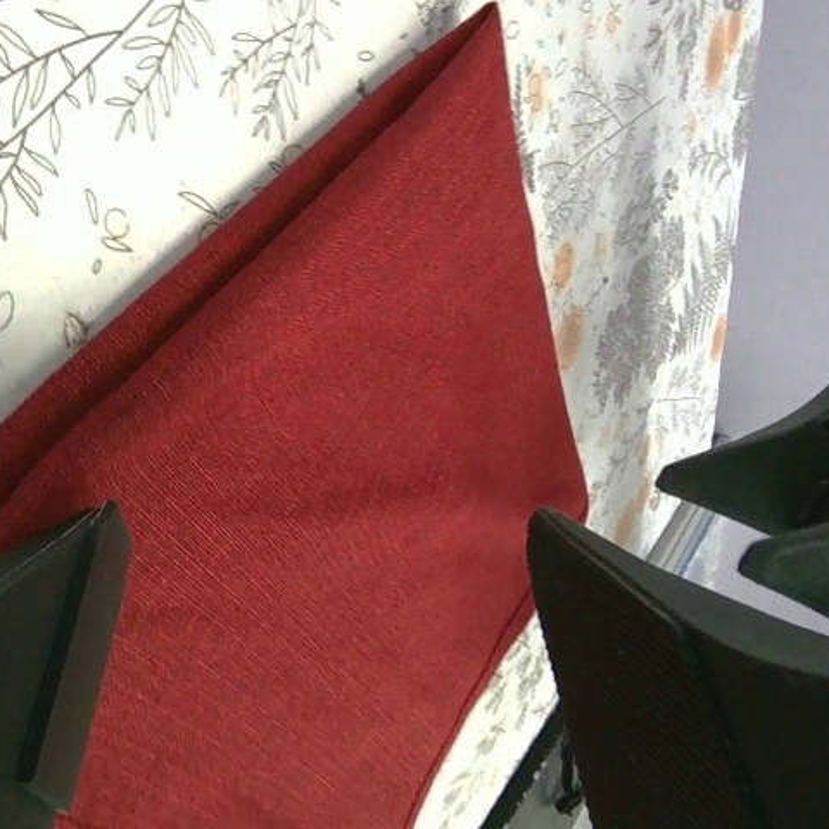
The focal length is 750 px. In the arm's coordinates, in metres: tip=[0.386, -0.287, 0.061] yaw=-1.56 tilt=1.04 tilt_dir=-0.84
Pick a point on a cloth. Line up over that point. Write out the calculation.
Cloth: pixel (310, 413)
Spot straight below the gripper: (187, 474)
Gap right in the image ≈ 0.045 m
Gap up in the image ≈ 0.006 m
Image right, in the arm's axes = (cos(yaw), sin(yaw)) = (cos(-1.56), sin(-1.56)) = (0.011, -1.000)
Image up, in the arm's axes = (-sin(yaw), cos(yaw)) = (1.000, 0.011)
Move = gap right · image right + gap up · image up = 0.045 · (0.011, -1.000) + 0.006 · (1.000, 0.011) = (0.006, -0.045) m
Goal = tip + move = (0.386, -0.287) + (0.006, -0.045) = (0.392, -0.332) m
Distance to move = √(0.006² + (-0.045)²) = 0.045 m
Lined up to begin with (within 0.02 m)? 0.045 ≥ 0.02, so no
